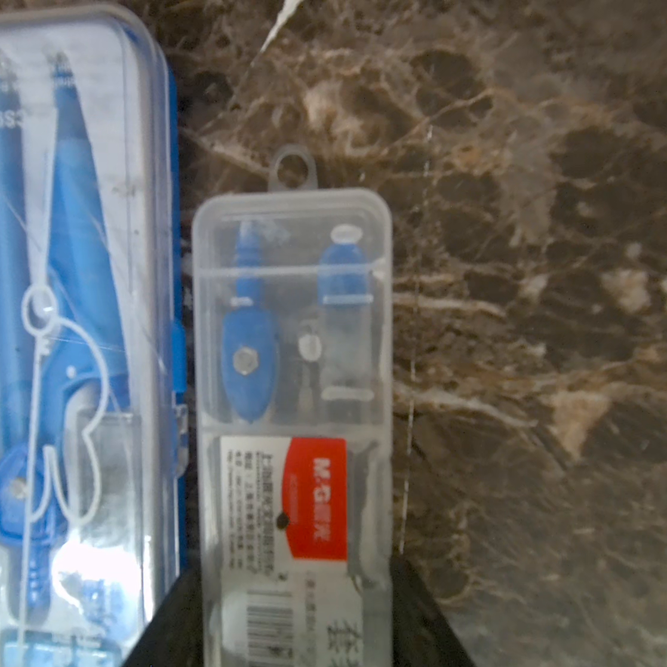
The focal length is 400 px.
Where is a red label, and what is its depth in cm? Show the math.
Pixel: (316, 506)
Edge pixels: (282, 499), (347, 499)
Span in pixels = 347 − 282 = 65 px
Real span ≈ 1.3 cm
Depth = focal length × real span ÷ span in pixels = 400 × 1.3 ÷ 65 = 8.0 cm
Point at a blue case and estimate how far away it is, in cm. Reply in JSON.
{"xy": [57, 80], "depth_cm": 8.6}
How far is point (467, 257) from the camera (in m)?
0.09
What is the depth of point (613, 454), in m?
0.09
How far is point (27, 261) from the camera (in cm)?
9.0
